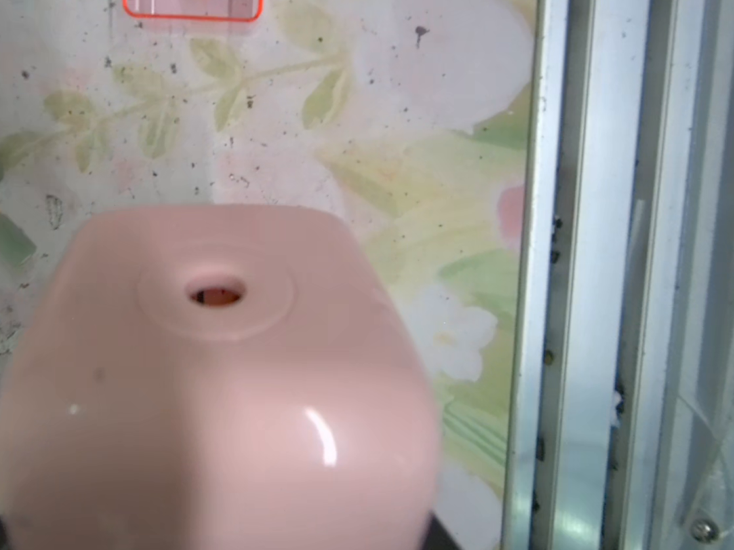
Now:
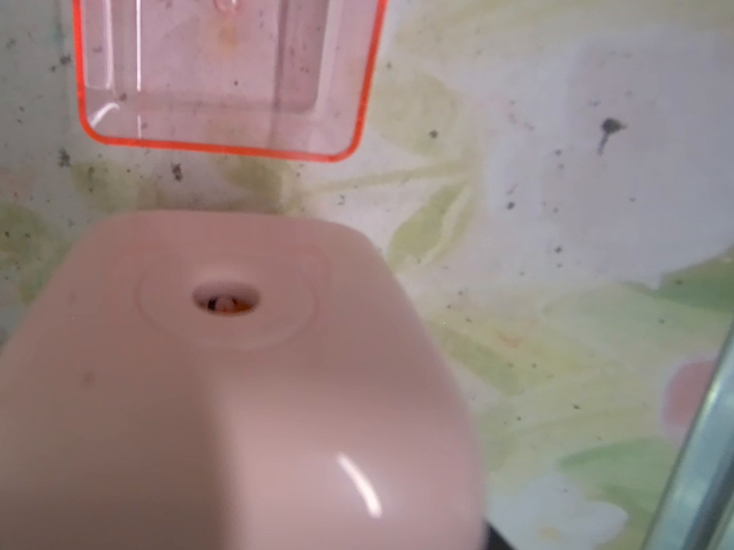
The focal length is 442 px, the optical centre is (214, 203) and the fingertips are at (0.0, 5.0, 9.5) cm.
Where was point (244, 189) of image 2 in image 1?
[213, 77]
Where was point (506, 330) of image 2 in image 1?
[383, 167]
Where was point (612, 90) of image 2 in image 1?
[417, 10]
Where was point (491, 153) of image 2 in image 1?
[355, 49]
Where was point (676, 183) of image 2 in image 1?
[467, 64]
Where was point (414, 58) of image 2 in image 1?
out of view
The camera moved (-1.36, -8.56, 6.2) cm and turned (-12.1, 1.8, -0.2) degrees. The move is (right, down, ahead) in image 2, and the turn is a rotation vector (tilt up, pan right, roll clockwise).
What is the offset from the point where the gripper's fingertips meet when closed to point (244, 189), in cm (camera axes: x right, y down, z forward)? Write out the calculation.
Same point in image 1: (213, 77)
Lens distortion: small
Corrected for the turn = (213, 77) rotated by (12.1, -1.8, 0.2) degrees = (199, -32)
Shift in y = -32 - 189 = -221 px
Pixels from centre = -32 - 203 = -235 px
Depth = (focal length × move down - pixels from centre × move ahead) / shift = (442 × (-8.56) - (-235) × 6.2) / (-221) = (-3783.52 - (-1457)) / (-221) = -2326.52 / (-221) = 10.5 cm
Right of the camera = (x - centre x) × depth / focal length = (244 - 214) × 10.5 / 442 = 0.7 cm
Down from the camera = (y - centre y) × depth / focal length = (189 - 203) × 10.5 / 442 = -0.3 cm
Offset = (right, down, depth) - fingertips = (0.7, -0.3, 10.5) - (0.0, 5.0, 9.5) = (0.7, -5.3, 1.0) cm
Between the fingers? no
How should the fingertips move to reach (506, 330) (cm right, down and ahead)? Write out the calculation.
Same point in image 1: (383, 167)
Lens distortion: small
Corrected for the turn = (383, 167) rotated by (12.1, -1.8, 0.2) degrees = (374, 72)
Shift in y = 72 - 330 = -258 px
Pixels from centre = 72 - 203 = -131 px
Depth = (focal length × move down - pixels from centre × move ahead) / shift = (442 × (-8.56) - (-131) × 6.2) / (-258) = (-3783.52 - (-812.2)) / (-258) = -2971.32 / (-258) = 11.5 cm
Right of the camera ≈ 7.6 cm
Down from the camera ≈ 3.1 cm
Offset = (right, down, depth) - fingertips = (7.6, 3.1, 11.5) - (0.0, 5.0, 9.5) = (7.6, -1.9, 2.0) cm
Between the fingers? no
